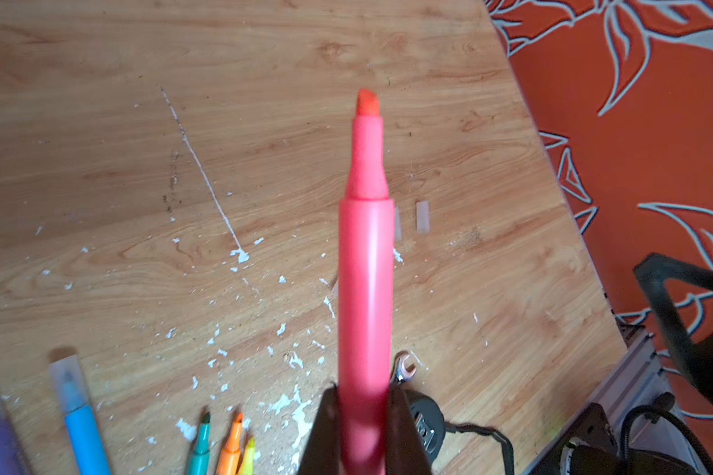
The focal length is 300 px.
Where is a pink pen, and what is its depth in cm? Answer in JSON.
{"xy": [366, 208], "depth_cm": 7.6}
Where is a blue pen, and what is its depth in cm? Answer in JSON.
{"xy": [66, 371], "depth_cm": 22.1}
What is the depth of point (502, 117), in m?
0.520
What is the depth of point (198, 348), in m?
0.264
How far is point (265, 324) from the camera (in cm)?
29.1
